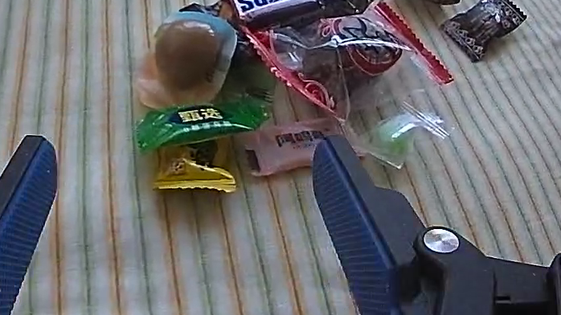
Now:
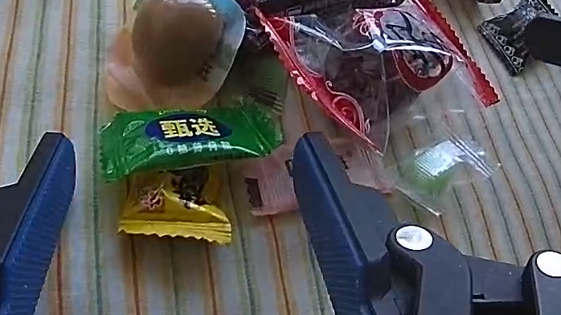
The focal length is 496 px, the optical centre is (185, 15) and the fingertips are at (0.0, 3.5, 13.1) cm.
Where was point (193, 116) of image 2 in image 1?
[203, 107]
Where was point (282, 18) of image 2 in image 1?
[264, 32]
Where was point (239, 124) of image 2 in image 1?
[237, 111]
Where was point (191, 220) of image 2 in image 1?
[206, 178]
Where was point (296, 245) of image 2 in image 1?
[288, 197]
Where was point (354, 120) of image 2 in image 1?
[322, 99]
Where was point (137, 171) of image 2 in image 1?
[164, 145]
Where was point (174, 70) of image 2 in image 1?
[187, 77]
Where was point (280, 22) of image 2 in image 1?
[263, 35]
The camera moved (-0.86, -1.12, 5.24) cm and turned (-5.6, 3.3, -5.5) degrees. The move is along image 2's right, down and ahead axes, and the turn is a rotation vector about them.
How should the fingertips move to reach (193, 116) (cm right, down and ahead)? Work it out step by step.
In image 1: (203, 107)
Lens distortion: small
Without the rotation = (203, 107) rotated by (5.6, -3.3, 5.5) degrees = (168, 58)
Disparity in y = 58 - 116 = -58 px
Pixels from centre = 58 - 15 = 43 px
Depth = (focal length * move down - pixels from centre * move ahead) / disparity = (496 * (-1.12) - 43 * 5.24) / (-58) = (-555.52 - 225.32) / (-58) = -780.84 / (-58) = 13.5 cm
Right of the camera = (x - centre x) * depth / focal length = (193 - 185) * 13.5 / 496 = 0.2 cm
Down from the camera = (y - centre y) * depth / focal length = (116 - 15) * 13.5 / 496 = 2.7 cm
From the fingertips = (right, down, depth) - fingertips = (0.2, 2.7, 13.5) - (0.0, 3.5, 13.1) = (0.2, -0.8, 0.4) cm
Between the fingers? maybe
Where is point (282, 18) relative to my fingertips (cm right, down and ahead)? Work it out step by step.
In image 1: (264, 32)
Lens distortion: small
Without the rotation = (264, 32) rotated by (5.6, -3.3, 5.5) degrees = (235, -10)
Disparity in x = 235 - 282 = -47 px
Pixels from centre = 235 - 185 = 50 px
Depth = (focal length * move right - pixels from centre * move ahead) / disparity = (496 * (-0.86) - 50 * 5.24) / (-47) = (-426.56 - 262) / (-47) = -688.56 / (-47) = 14.7 cm
Right of the camera = (x - centre x) * depth / focal length = (282 - 185) * 14.7 / 496 = 2.9 cm
Down from the camera = (y - centre y) * depth / focal length = (18 - 15) * 14.7 / 496 = 0.1 cm
From the fingertips = (right, down, depth) - fingertips = (2.9, 0.1, 14.7) - (0.0, 3.5, 13.1) = (2.9, -3.4, 1.6) cm
Between the fingers? no
